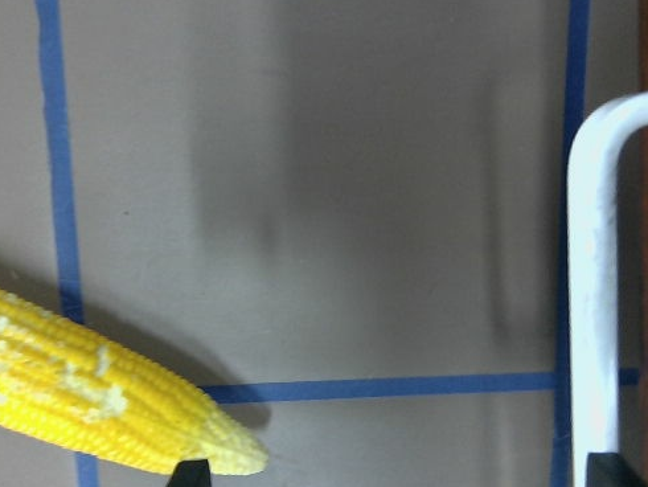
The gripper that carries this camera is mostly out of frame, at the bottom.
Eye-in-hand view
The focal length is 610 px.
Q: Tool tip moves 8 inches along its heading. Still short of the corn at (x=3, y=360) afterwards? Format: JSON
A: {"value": false}
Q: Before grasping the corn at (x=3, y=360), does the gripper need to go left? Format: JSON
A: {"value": true}
